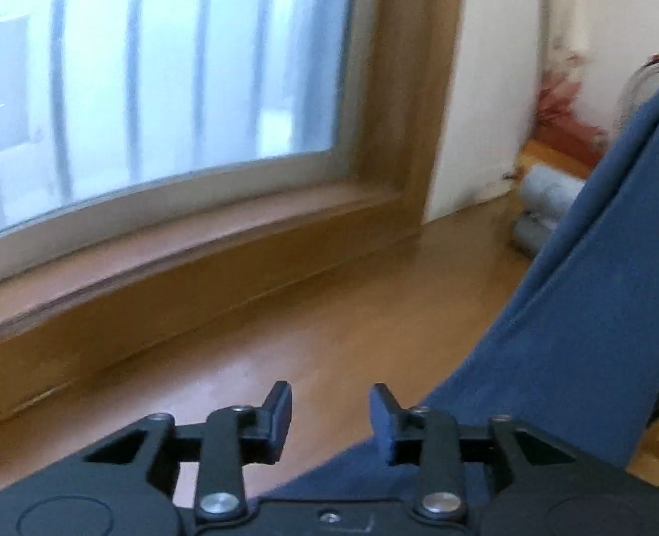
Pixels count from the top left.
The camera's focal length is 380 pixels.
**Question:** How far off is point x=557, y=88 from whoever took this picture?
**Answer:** Roughly 859 millimetres.

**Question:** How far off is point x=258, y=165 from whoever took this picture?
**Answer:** Roughly 481 millimetres.

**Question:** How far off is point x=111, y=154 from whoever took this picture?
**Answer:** Roughly 360 millimetres.

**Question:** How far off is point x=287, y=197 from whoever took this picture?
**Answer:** Roughly 496 millimetres.

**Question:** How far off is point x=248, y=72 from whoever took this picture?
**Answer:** Roughly 444 millimetres.

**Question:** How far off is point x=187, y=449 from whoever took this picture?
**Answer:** Roughly 82 millimetres.

